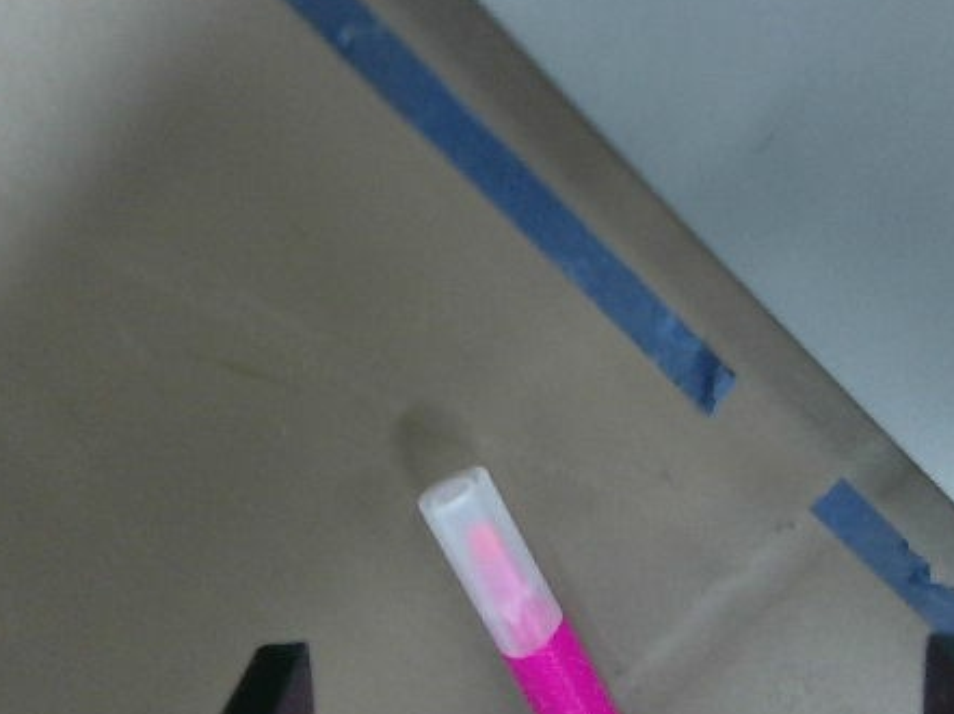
[request] Looking down the gripper's axis, how far ahead of the tips is the pen?
A: 0.02m B: 0.18m C: 0.09m D: 0.04m
[reply] D
[request] Looking down the gripper's axis, how far ahead of the tips is the notebook?
A: 0.02m B: 0.04m C: 0.03m D: 0.07m
[reply] B
[request] Sideways move to line up with the notebook, please.
A: 0.06m right B: 0.06m left
[reply] A
[request] How far do you have to raise or lower the gripper, in its own frame, to point straight at the notebook?
A: 0.09m up B: 0.09m down
[reply] A
[request] Sideways, where's the pen compared to the fingertips? A rough figure will do.
[reply] 0.01m left
